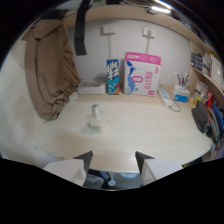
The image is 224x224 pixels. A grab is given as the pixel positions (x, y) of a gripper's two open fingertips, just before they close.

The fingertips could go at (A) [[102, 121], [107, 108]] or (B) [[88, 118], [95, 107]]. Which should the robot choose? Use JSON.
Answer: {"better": "B", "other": "misses"}

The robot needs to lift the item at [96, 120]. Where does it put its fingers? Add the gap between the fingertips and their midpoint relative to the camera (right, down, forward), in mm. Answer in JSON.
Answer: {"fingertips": [[87, 113], [104, 112]], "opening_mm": 60, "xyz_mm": [-56, 3, 305]}

